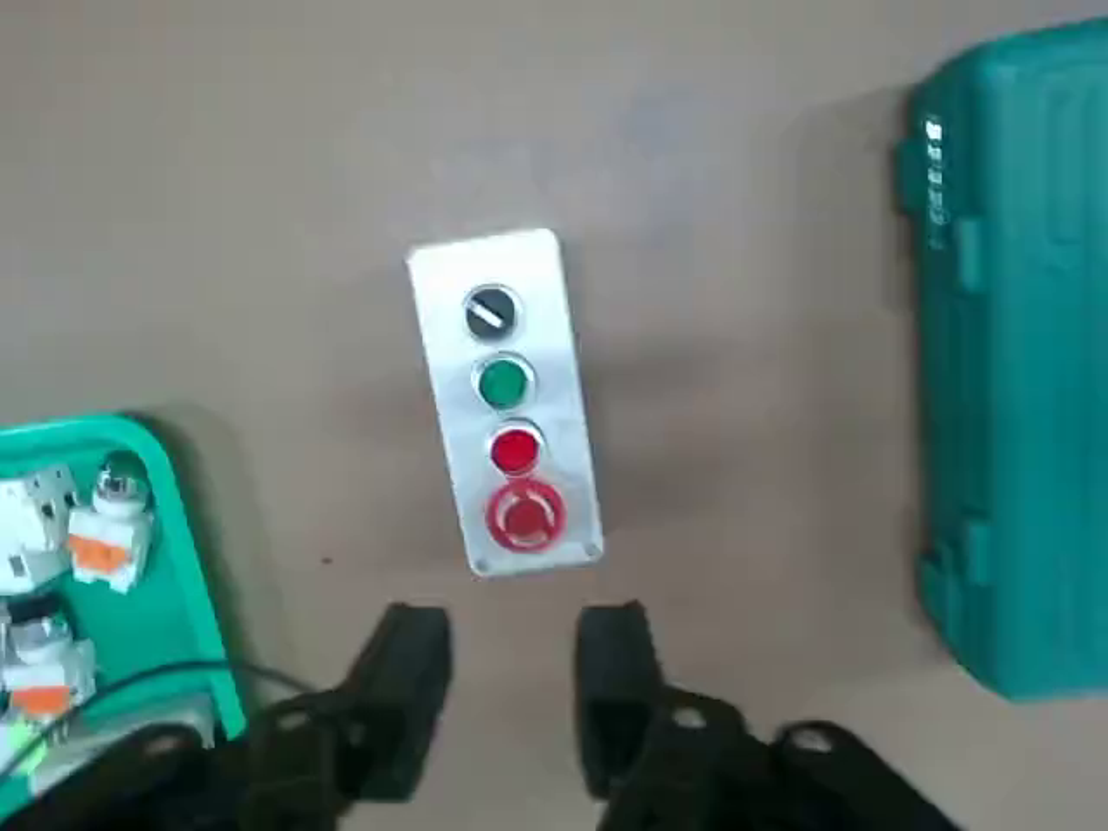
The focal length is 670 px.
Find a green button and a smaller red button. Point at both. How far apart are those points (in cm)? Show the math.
Green button: at (502, 385), depth ≈ 31.9 cm
Smaller red button: at (513, 450), depth ≈ 32.6 cm
Gap in the image plane ≈ 3.2 cm
Depth gap = 32.6 - 31.9 = 0.7 cm
Straight-line distance = √(gap in the image plane² + depth gap²) = √(3.2² + 0.7²) = 3.3 cm
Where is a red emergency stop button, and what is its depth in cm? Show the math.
Position in the image: (525, 518)
Edges: (487, 515), (563, 515)
Apparent size = 563 - 487 = 76 px
Actual size ≈ 3.7 cm
Depth = focal length × actual size / apparent size = 670 × 3.7 / 76 = 32.6 cm
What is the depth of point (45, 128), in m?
0.363
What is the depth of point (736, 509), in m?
0.418
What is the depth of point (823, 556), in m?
0.426
